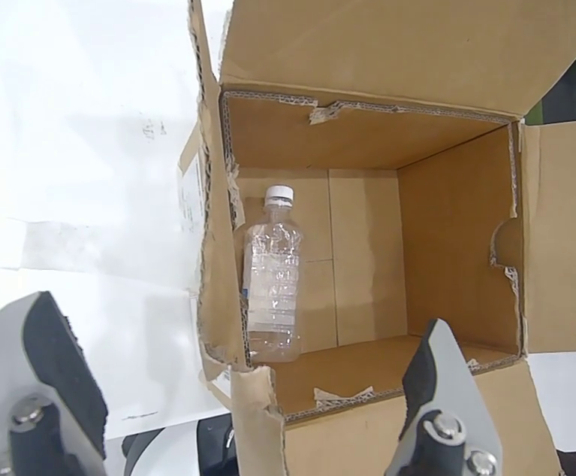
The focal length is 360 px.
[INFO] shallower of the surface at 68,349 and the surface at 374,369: surface at 68,349
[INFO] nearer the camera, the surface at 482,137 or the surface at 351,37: surface at 351,37
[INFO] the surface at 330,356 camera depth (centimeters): 40.7
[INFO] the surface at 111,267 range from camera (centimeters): 34.5
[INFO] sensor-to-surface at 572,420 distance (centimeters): 171.1
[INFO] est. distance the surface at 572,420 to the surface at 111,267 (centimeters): 226.1
